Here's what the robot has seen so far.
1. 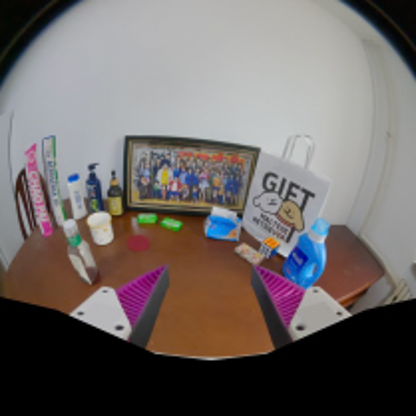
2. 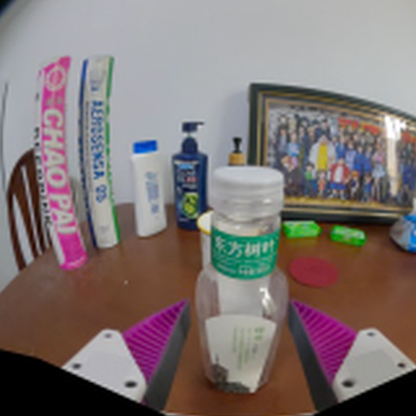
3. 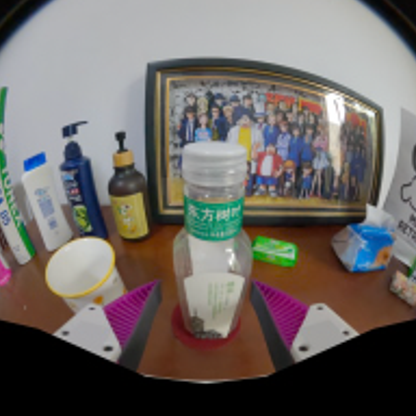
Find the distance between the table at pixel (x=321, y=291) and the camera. The table at pixel (x=321, y=291) sits 235 mm from the camera.
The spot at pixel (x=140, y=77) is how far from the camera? The camera sees the spot at pixel (x=140, y=77) at a depth of 333 mm.
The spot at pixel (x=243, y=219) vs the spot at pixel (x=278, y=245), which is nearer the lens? Between the spot at pixel (x=243, y=219) and the spot at pixel (x=278, y=245), the one closer to the camera is the spot at pixel (x=278, y=245).
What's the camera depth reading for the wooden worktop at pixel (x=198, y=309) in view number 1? The camera sees the wooden worktop at pixel (x=198, y=309) in view number 1 at a depth of 403 mm.
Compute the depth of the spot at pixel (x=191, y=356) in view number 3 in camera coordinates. From where the picture was taken, the spot at pixel (x=191, y=356) in view number 3 is about 163 mm away.
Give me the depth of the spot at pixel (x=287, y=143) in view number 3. The image puts the spot at pixel (x=287, y=143) in view number 3 at a depth of 345 mm.
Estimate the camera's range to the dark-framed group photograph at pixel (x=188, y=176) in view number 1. The camera sees the dark-framed group photograph at pixel (x=188, y=176) in view number 1 at a depth of 747 mm.
